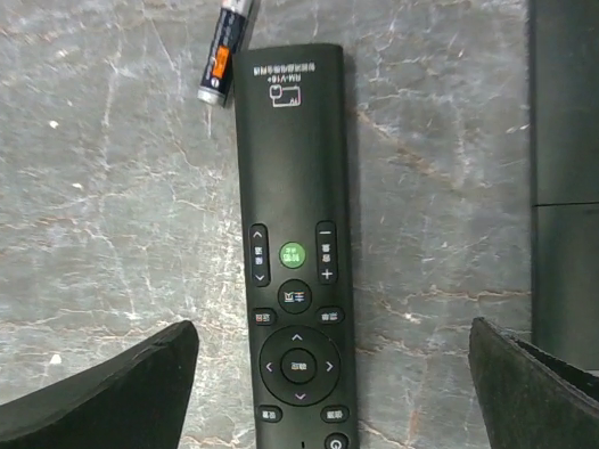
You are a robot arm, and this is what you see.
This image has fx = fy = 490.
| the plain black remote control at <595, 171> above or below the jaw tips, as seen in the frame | above |
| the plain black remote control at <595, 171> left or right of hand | right |
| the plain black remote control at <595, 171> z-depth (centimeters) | 16.0 |
